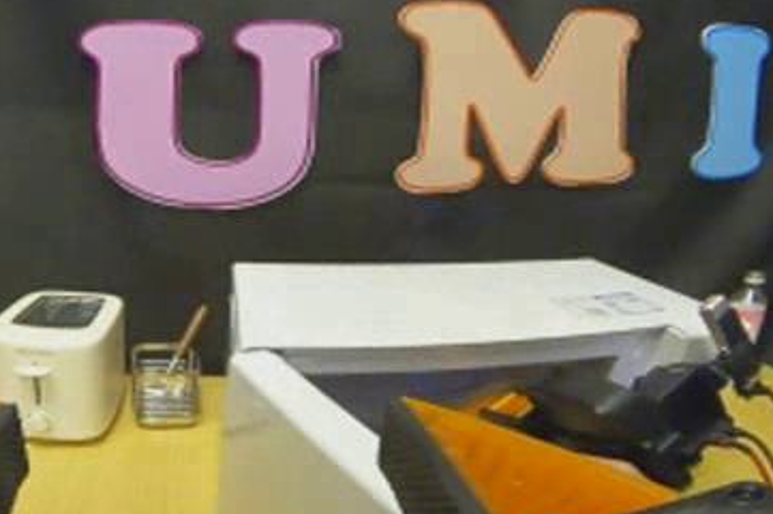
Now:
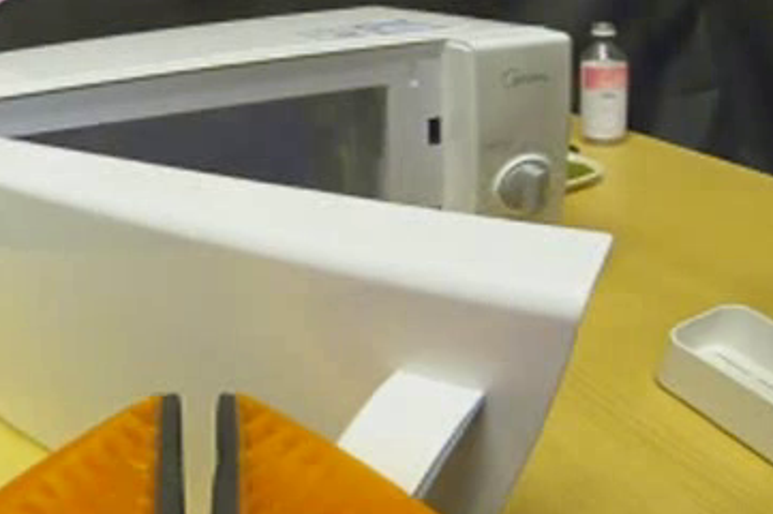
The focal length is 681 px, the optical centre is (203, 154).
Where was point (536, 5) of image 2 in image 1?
[703, 246]
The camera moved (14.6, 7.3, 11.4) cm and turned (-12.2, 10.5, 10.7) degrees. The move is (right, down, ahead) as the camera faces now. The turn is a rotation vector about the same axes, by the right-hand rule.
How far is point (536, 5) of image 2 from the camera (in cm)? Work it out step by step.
Match in image 1: (703, 246)
Lens distortion: too large to triangulate
Estimated depth ~ 78.0 cm
